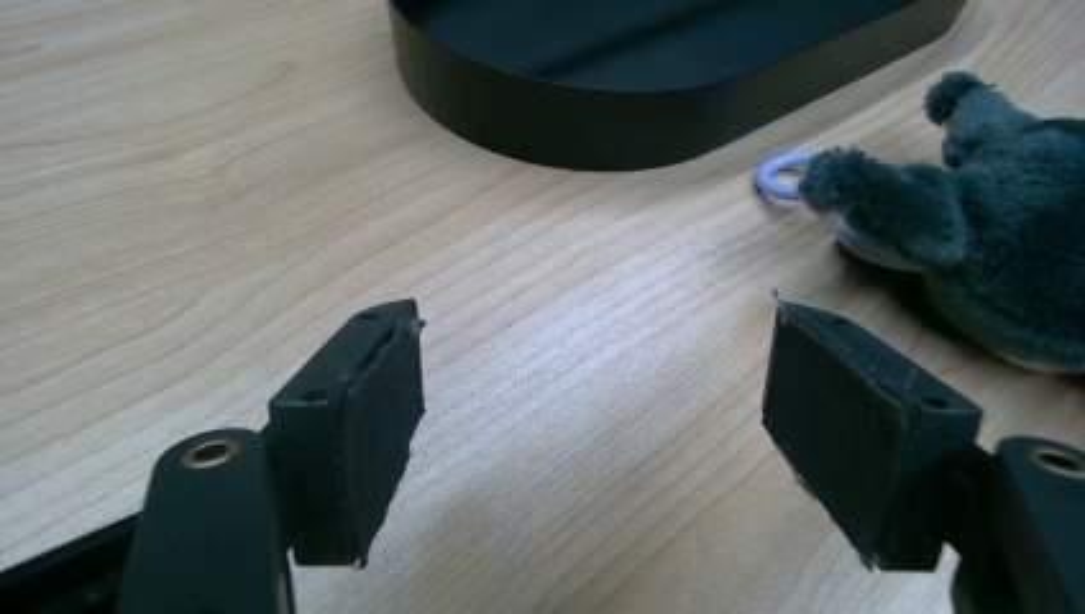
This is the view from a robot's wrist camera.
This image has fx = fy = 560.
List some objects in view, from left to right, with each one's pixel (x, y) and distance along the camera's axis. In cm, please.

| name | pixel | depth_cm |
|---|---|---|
| black oval tray | [602, 85] | 21.0 |
| purple plastic ring | [766, 177] | 18.4 |
| dark green plush toy | [994, 236] | 12.9 |

